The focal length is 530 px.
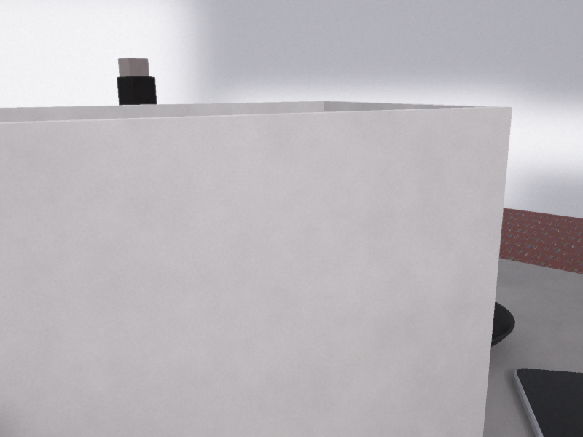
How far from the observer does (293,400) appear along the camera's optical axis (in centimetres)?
27.3

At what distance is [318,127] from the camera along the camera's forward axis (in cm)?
24.6

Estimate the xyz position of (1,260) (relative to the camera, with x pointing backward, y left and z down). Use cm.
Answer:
(-19.6, 10.7, 1.5)

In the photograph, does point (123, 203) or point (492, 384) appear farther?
point (492, 384)

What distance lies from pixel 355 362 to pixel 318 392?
2.6 cm

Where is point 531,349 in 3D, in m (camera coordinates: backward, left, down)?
(-0.480, -0.217, 0.119)

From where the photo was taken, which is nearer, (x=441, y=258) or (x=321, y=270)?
(x=321, y=270)

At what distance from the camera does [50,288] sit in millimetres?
206

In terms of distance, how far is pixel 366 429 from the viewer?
0.989 ft

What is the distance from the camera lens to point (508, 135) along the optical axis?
0.30 meters

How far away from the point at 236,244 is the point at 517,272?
54.3cm

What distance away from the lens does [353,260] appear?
0.27m

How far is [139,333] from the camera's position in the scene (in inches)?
8.93

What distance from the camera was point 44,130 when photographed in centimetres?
19.4

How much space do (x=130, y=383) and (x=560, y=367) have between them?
37.3 cm

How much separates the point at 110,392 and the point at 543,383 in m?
0.33

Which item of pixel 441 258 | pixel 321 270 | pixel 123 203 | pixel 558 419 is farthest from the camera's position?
pixel 558 419

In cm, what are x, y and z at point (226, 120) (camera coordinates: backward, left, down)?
(-22.5, 2.8, -4.1)

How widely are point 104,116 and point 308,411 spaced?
0.25 metres

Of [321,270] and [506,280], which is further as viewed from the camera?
[506,280]

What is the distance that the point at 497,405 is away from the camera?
15.64 inches

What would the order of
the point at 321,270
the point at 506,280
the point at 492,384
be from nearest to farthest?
the point at 321,270, the point at 492,384, the point at 506,280

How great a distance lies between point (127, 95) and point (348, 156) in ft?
8.72
